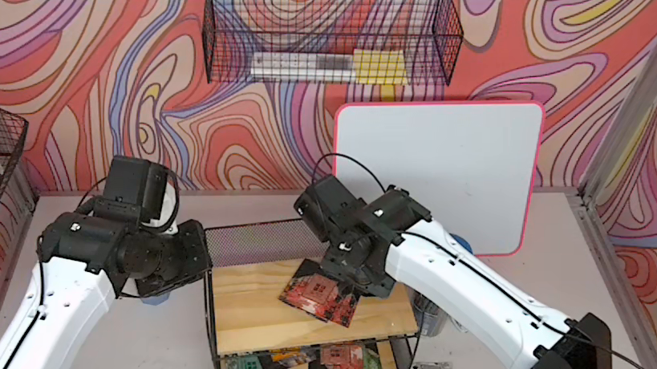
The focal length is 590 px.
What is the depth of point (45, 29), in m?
0.98
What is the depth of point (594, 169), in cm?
121.4
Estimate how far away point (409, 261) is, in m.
0.59
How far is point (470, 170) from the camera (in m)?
1.00
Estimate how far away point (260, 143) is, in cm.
117.3
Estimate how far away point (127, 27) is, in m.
0.99
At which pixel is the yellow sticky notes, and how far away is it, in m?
(370, 61), 0.924 m
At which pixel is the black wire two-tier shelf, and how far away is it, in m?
(268, 346), 0.803 m
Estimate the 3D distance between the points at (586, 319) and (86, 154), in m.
0.97
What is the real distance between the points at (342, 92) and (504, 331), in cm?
67.7
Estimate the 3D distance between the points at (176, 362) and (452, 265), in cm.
55.3
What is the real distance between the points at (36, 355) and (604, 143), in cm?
114.0
